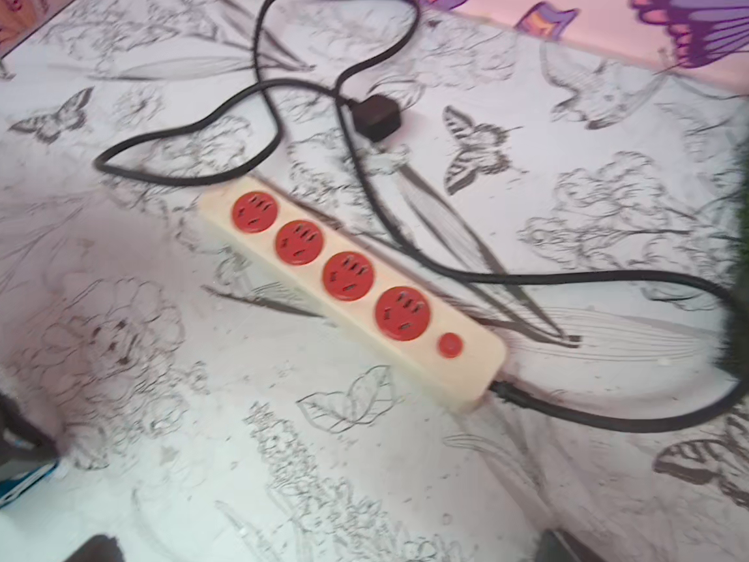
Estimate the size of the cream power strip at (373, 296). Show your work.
Physical size ≈ 23.7 cm
Edge pixels: (224, 184), (489, 384)
Size in the image = sqrt((489 - 224)^2 + (384 - 184)^2) = 332 px
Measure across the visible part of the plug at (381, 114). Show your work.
Physical size ≈ 3.8 cm
Edge pixels: (355, 128), (398, 107)
Size in the image = sqrt((398 - 355)^2 + (128 - 107)^2) = 48 px
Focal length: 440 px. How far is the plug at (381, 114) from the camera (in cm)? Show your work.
Distance = focal length * physical size / size in the image = 440 * 3.8 / 48 = 34.8 cm
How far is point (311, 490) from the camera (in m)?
0.273
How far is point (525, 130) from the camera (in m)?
0.387
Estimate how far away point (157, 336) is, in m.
0.329
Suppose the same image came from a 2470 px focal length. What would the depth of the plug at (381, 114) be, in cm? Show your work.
Distance = focal length * physical size / size in the image = 2470 * 3.8 / 48 = 195.5 cm
